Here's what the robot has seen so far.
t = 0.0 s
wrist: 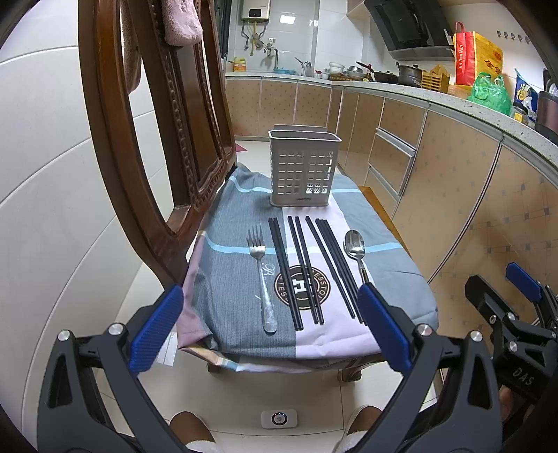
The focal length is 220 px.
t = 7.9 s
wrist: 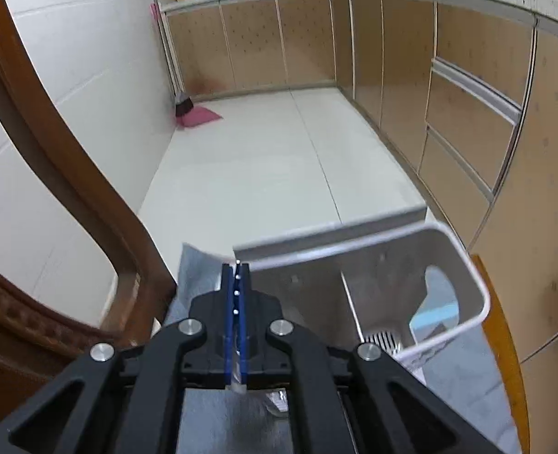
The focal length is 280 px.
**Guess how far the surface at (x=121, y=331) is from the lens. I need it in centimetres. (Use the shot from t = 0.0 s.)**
6.1 centimetres

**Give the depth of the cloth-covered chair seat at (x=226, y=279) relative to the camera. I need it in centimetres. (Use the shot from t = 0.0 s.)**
30.9 centimetres

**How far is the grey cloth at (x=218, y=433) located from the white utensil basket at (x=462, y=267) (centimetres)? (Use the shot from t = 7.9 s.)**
24.1 centimetres

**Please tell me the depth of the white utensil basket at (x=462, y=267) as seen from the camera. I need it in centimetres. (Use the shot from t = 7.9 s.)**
14.2 centimetres

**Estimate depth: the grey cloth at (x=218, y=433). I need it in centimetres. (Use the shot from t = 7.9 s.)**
21.0 centimetres

